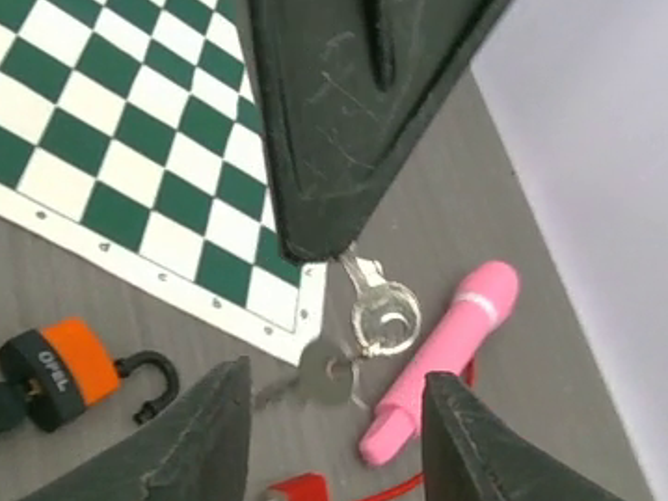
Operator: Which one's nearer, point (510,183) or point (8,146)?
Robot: point (8,146)
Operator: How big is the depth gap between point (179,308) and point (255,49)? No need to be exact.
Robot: about 32 cm
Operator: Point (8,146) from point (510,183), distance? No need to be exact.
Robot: about 52 cm
